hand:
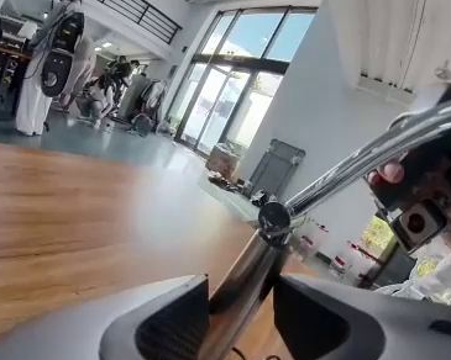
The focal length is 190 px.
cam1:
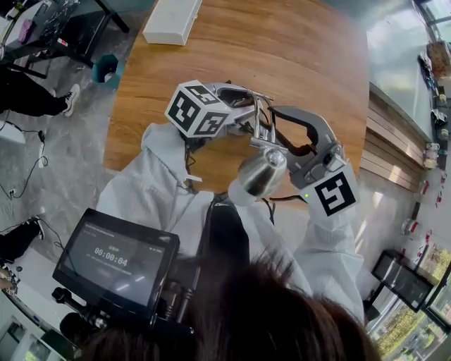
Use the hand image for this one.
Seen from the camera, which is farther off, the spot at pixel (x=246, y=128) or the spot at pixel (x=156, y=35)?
The spot at pixel (x=156, y=35) is further away.
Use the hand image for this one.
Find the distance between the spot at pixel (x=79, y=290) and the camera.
I'd estimate 0.7 feet.
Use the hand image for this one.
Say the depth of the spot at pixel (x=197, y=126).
It's roughly 16.4 feet from the lens.
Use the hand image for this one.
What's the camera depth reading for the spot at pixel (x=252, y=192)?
10.9 feet.
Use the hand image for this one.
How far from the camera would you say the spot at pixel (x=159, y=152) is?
It's 11.6 feet away.
